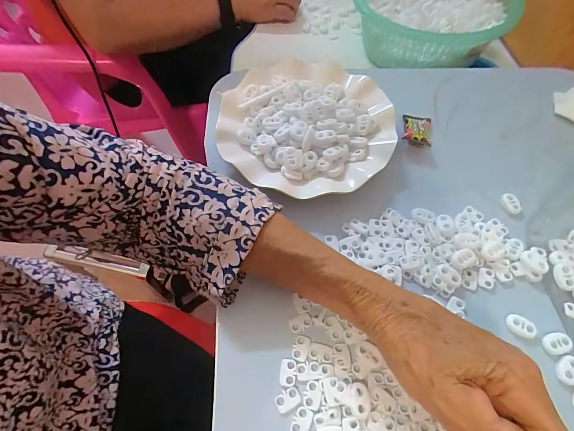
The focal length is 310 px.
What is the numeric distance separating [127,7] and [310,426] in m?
0.65

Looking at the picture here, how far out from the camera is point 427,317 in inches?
7.13

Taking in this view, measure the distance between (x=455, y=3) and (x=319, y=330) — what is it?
1.907 ft

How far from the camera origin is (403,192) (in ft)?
1.03

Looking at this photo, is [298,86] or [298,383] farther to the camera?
[298,86]

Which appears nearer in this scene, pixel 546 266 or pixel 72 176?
pixel 72 176

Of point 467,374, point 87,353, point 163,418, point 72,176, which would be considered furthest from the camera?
point 163,418

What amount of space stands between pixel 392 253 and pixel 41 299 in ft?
0.99

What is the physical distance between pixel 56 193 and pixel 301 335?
0.20 meters

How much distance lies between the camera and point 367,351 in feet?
0.79

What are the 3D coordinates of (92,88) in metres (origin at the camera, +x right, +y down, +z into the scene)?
(-0.474, -0.310, 0.762)

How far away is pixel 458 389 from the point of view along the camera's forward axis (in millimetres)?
159

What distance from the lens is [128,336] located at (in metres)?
0.40

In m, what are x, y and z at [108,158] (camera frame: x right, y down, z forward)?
(-0.131, -0.042, 0.230)

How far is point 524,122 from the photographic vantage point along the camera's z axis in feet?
1.18

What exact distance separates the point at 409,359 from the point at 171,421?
0.32m

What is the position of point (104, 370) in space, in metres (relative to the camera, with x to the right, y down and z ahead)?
(-0.194, 0.165, 0.334)

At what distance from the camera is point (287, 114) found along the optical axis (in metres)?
0.34

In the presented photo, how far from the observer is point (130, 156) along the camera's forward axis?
0.25 meters

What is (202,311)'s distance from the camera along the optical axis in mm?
985

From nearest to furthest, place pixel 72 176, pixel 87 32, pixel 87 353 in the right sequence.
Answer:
pixel 72 176, pixel 87 353, pixel 87 32

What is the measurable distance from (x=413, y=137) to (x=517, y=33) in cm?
52.4

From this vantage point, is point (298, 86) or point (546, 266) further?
point (298, 86)
